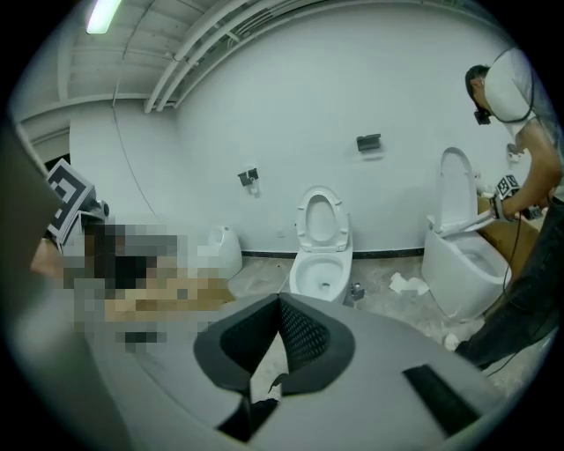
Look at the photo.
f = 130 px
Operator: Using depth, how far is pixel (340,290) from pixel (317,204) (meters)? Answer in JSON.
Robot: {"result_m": 0.56}
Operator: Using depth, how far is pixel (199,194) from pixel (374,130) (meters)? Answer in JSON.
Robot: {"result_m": 2.18}
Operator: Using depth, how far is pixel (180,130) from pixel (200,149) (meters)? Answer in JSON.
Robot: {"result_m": 0.59}
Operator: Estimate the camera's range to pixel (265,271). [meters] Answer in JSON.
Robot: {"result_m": 1.44}
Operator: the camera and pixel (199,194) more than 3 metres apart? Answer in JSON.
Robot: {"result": false}
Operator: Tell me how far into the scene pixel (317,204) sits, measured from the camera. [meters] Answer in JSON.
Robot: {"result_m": 0.89}
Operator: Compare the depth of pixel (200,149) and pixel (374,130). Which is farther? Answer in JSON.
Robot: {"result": "pixel (200,149)"}
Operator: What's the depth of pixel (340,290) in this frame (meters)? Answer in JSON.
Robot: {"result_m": 0.56}
